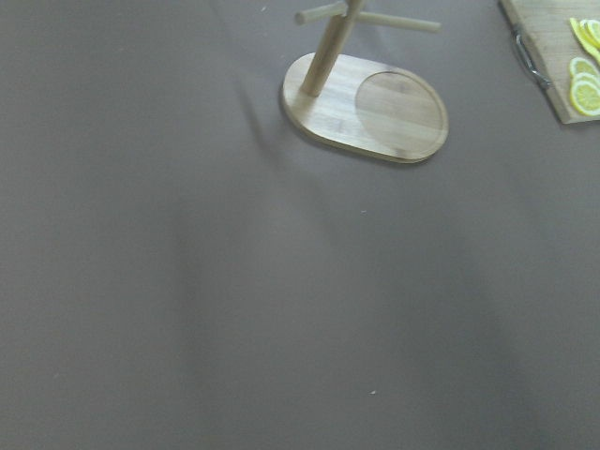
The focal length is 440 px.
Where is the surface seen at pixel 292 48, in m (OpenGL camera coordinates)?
(-0.010, 0.227, -0.552)

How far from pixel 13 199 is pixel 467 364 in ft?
1.56

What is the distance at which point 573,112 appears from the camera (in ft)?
2.05

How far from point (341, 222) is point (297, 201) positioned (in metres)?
0.05

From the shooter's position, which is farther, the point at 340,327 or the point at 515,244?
the point at 515,244

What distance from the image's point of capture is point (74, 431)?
13.67 inches

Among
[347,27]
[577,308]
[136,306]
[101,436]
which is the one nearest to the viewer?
[101,436]

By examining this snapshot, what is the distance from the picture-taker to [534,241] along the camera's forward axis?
0.54m

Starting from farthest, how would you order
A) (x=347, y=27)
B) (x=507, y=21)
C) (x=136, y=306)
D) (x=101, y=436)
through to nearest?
(x=507, y=21), (x=347, y=27), (x=136, y=306), (x=101, y=436)

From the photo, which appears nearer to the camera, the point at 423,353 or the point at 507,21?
the point at 423,353

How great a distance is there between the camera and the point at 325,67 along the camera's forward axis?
1.566 ft

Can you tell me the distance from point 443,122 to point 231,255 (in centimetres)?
32.9

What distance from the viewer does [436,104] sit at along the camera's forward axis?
0.57m

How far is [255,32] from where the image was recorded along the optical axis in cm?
54.6

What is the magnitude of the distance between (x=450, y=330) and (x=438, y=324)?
0.59 inches

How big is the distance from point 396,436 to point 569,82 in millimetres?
567

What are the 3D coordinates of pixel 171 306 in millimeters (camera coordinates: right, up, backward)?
(-119, -72, -402)

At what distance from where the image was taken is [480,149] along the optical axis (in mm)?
574

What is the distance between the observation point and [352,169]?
510mm

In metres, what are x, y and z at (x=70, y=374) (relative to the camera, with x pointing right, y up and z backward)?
(-0.190, -0.122, -0.361)

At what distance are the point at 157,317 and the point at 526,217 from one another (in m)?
0.46

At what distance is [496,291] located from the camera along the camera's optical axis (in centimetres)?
50.1
